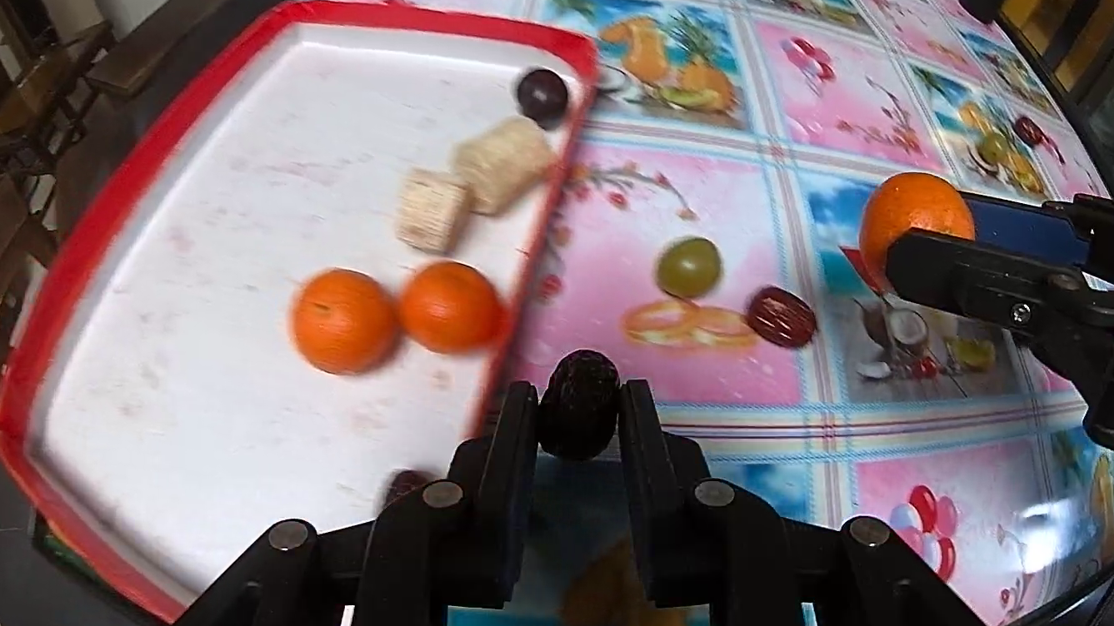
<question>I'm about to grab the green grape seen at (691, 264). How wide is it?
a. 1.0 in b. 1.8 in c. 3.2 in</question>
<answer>a. 1.0 in</answer>
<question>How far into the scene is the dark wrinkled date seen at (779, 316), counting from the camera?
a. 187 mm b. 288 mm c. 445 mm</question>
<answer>a. 187 mm</answer>
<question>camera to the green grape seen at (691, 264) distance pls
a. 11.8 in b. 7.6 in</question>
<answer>b. 7.6 in</answer>
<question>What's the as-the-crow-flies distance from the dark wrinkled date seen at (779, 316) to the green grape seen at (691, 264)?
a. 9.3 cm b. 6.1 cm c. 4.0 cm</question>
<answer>c. 4.0 cm</answer>
